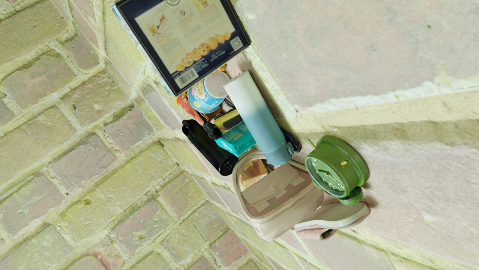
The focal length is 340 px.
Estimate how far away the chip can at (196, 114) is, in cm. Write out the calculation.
Edges: (175, 97), (217, 114)
Real size across the line of sight ≈ 14.4 cm
Apparent size = √((217 - 175)² + (114 - 97)²) = 45 px
Depth = focal length · real size / apparent size = 340 · 14.4 / 45 = 108.8 cm
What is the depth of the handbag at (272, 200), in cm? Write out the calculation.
Edges: (246, 154), (298, 222)
Real size across the line of sight ≈ 21.4 cm
Apparent size = √((298 - 246)² + (222 - 154)²) = 86 px
Depth = focal length · real size / apparent size = 340 · 21.4 / 86 = 84.6 cm
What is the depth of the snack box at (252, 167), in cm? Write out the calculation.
Edges: (241, 155), (255, 182)
Real size across the line of sight ≈ 9.4 cm
Apparent size = √((255 - 241)² + (182 - 155)²) = 30 px
Depth = focal length · real size / apparent size = 340 · 9.4 / 30 = 106.5 cm
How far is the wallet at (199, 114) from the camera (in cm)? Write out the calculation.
Edges: (182, 100), (221, 110)
Real size across the line of sight ≈ 11.7 cm
Apparent size = √((221 - 182)² + (110 - 100)²) = 40 px
Depth = focal length · real size / apparent size = 340 · 11.7 / 40 = 99.4 cm
